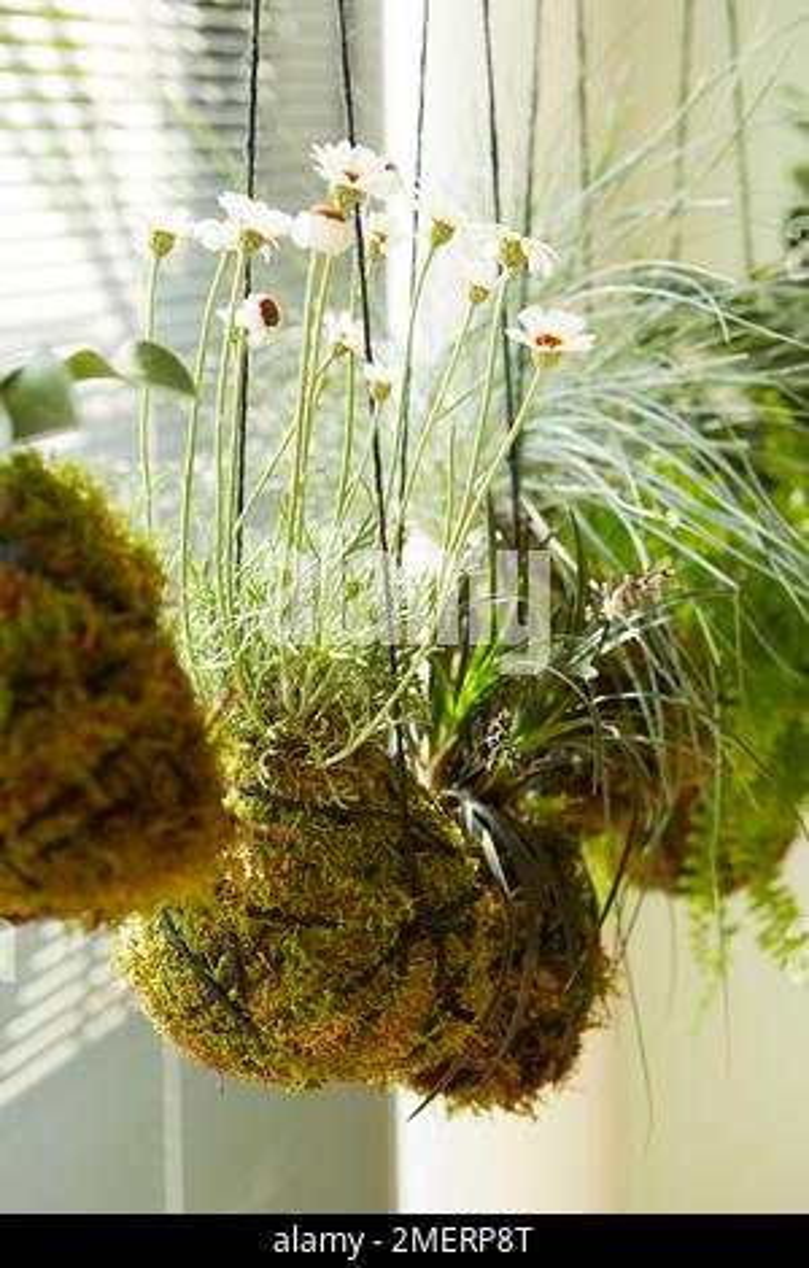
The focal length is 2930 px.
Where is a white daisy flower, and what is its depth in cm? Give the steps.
Pixel: (357, 171)
Opposite edges: (314, 157), (400, 187)
Span in the image = √((400 - 314)² + (187 - 157)²) = 91 px
Real span ≈ 3.3 cm
Depth = focal length × real span / span in the image = 2930 × 3.3 / 91 = 106.3 cm
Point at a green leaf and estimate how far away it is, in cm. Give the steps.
Pixel: (155, 368)
Opposite edges: (117, 354), (195, 387)
Span in the image = √((195 - 117)² + (387 - 354)²) = 85 px
Real span ≈ 2.7 cm
Depth = focal length × real span / span in the image = 2930 × 2.7 / 85 = 93.1 cm
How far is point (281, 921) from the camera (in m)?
1.10
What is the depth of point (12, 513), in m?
0.93
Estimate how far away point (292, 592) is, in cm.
112.0
